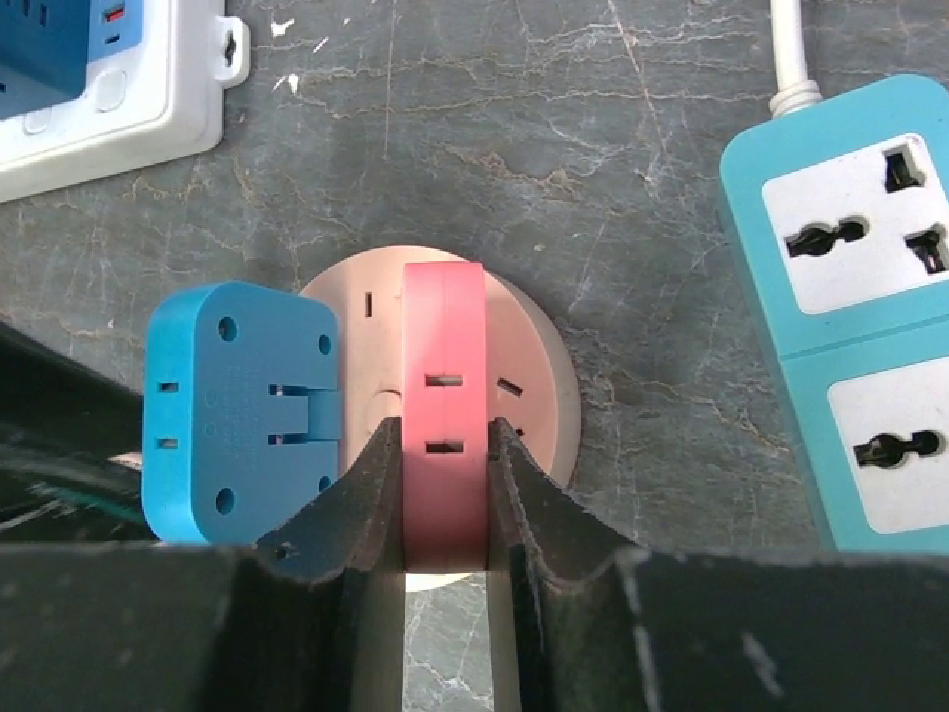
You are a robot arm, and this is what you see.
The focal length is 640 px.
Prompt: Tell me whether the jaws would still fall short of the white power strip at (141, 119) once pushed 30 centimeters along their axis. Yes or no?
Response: no

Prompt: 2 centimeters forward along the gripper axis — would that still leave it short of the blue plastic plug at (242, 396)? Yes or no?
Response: no

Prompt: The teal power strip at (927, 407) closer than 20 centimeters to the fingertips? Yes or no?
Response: yes

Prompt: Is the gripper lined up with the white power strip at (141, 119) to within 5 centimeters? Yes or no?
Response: no

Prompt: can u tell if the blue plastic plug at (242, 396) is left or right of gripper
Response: left

